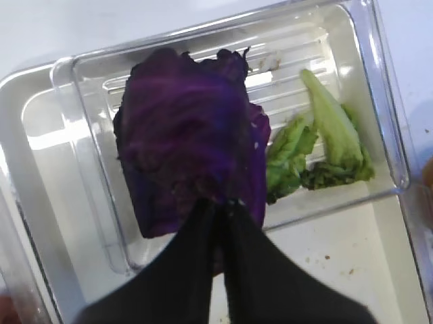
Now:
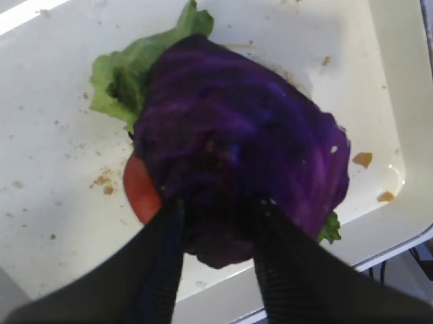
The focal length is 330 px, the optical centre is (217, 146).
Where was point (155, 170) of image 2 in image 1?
moved
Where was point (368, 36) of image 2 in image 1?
[392, 297]
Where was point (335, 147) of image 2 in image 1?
moved
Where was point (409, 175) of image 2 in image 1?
out of view
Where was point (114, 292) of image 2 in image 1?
on the gripper
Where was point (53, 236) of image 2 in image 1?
out of view
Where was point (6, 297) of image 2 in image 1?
out of view
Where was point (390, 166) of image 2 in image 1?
out of view
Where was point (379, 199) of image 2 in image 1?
out of view
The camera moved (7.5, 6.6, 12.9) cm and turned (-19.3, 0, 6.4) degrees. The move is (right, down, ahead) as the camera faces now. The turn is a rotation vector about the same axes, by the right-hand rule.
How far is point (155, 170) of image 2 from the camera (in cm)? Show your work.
Same point in image 1: it moved, so can't triangulate
Estimated depth ≈ 11.9 cm
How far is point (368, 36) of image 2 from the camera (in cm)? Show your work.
Same point in image 1: (392, 297)
Lens distortion: small
Without the rotation = (392, 297) rotated by (19.3, 0, -6.4) degrees = (387, 159)
Parallax in y = 159 − 36 = 123 px
Pixels from centre = 159 − 146 = 13 px
Depth = (focal length × move down − pixels from centre × move ahead) ÷ parallax = (330 × 6.6 − 13 × 12.9) ÷ 123 = (2178 − 167.7) ÷ 123 = 2010.3 ÷ 123 = 16.3 cm
